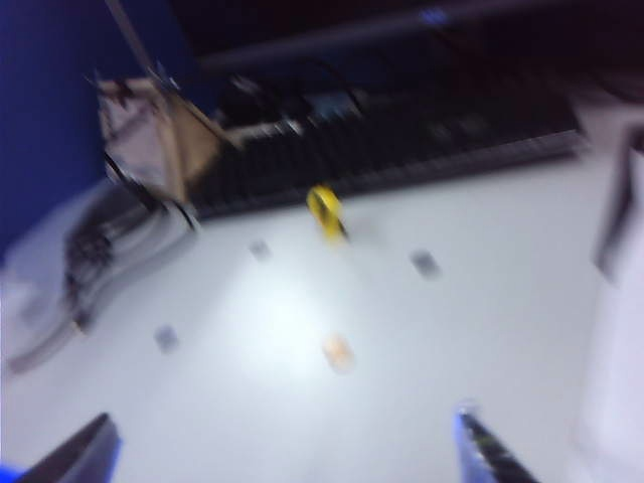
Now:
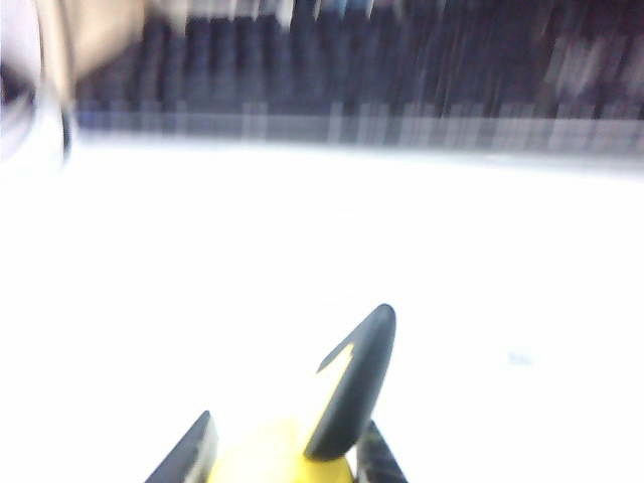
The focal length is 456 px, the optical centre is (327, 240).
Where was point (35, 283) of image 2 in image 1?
[198, 282]
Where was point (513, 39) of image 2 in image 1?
[413, 126]
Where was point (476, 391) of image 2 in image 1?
[405, 273]
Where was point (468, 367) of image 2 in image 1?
[401, 266]
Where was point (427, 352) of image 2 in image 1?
[384, 265]
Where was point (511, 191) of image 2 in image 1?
[423, 197]
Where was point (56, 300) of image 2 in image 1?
[211, 285]
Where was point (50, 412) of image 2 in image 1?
[223, 321]
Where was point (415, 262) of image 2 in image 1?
[378, 235]
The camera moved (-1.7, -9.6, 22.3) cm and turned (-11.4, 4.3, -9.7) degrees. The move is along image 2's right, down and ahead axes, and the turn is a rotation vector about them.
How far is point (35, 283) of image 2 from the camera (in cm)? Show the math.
Match in image 1: (198, 282)
Lens distortion: small
Without the rotation = (198, 282) rotated by (11.4, -4.3, 9.7) degrees = (162, 165)
Disparity in x = 162 - 35 = 127 px
Pixels from centre = 162 - 327 = -165 px
Depth = (focal length * move right - pixels from centre * move ahead) / disparity = (456 * (-1.7) - (-165) * 22.3) / 127 = (-775.2 - (-3679.5)) / 127 = 2904.3 / 127 = 22.9 cm
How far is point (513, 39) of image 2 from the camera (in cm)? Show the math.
Match in image 1: (413, 126)
Lens distortion: small
Without the rotation = (413, 126) rotated by (11.4, -4.3, 9.7) degrees = (410, 41)
Disparity in x = 410 - 513 = -103 px
Pixels from centre = 410 - 327 = 83 px
Depth = (focal length * move right - pixels from centre * move ahead) / disparity = (456 * (-1.7) - 83 * 22.3) / (-103) = (-775.2 - 1850.9) / (-103) = -2626.1 / (-103) = 25.5 cm
